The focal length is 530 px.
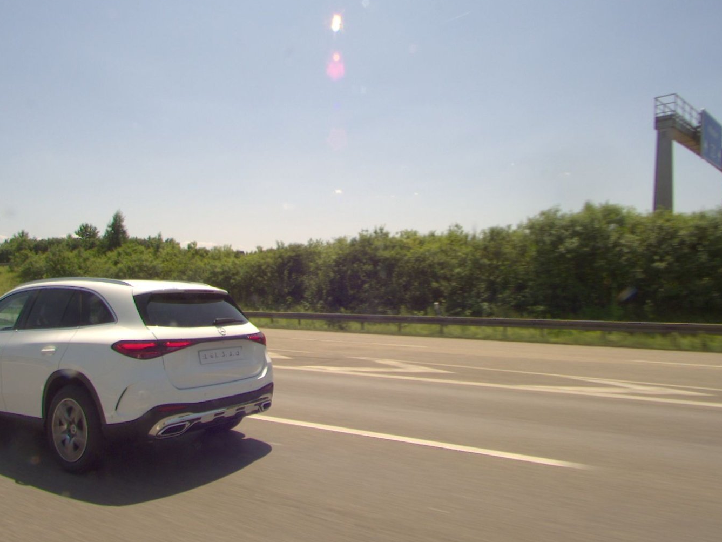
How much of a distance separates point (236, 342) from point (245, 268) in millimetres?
32563

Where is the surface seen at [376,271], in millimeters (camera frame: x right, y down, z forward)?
(771, 14, 28392)

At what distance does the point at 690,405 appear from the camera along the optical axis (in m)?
7.66

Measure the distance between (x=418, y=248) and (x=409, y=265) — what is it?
176 cm

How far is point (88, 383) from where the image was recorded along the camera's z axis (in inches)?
167

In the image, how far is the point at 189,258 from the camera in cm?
4598

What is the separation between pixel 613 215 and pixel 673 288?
365 cm

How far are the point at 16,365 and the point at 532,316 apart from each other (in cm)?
2113

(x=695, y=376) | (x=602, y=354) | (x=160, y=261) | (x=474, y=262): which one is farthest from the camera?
(x=160, y=261)

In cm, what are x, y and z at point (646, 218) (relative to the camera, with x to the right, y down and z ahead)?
(1119, -198, 2148)

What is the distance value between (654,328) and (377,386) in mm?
11613

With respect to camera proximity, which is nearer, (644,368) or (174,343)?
(174,343)

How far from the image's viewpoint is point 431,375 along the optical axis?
10.2 metres

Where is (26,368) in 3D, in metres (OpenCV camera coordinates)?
(-3.07, 0.86, 4.69)

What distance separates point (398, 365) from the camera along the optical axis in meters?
11.6

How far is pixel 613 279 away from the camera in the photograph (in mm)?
21216

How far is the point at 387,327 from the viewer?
25.1 meters

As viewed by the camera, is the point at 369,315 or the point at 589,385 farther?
the point at 369,315

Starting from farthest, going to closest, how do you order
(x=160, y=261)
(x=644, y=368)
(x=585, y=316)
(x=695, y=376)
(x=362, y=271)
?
(x=160, y=261) > (x=362, y=271) > (x=585, y=316) > (x=644, y=368) > (x=695, y=376)

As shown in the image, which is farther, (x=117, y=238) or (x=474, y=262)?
(x=117, y=238)

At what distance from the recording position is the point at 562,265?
2227 cm

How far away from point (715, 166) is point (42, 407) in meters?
36.7

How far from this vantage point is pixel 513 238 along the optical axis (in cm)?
2413
